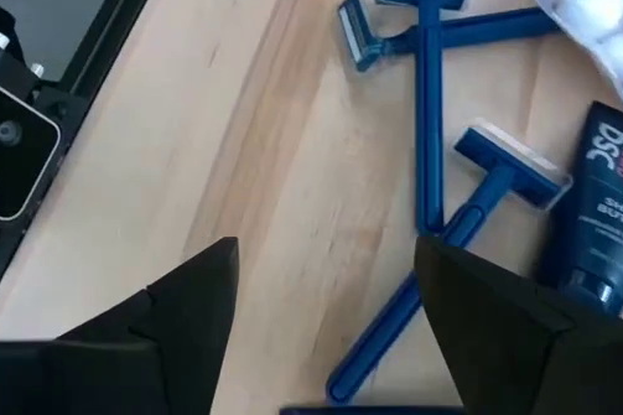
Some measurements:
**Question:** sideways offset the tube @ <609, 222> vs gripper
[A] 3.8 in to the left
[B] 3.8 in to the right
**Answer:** [B] 3.8 in to the right

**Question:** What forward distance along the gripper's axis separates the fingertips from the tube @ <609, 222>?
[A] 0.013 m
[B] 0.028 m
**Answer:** [B] 0.028 m

